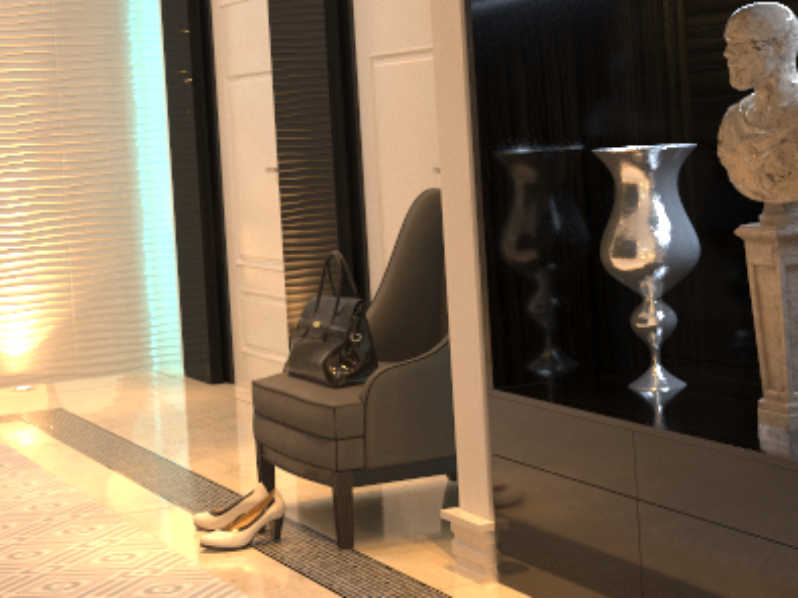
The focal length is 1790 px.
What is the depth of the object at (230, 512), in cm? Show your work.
Opposite edges: (194, 527), (271, 491)
Real span ≈ 22.4 cm
Apparent span = √((271 − 194)² + (527 − 491)²) = 85 px
Depth = focal length × real span / apparent span = 1790 × 22.4 / 85 = 471.7 cm
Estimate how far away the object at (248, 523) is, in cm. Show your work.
Opposite edges: (199, 531), (285, 511)
Real span ≈ 22.4 cm
Apparent span = √((285 − 199)² + (531 − 511)²) = 88 px
Depth = focal length × real span / apparent span = 1790 × 22.4 / 88 = 455.6 cm
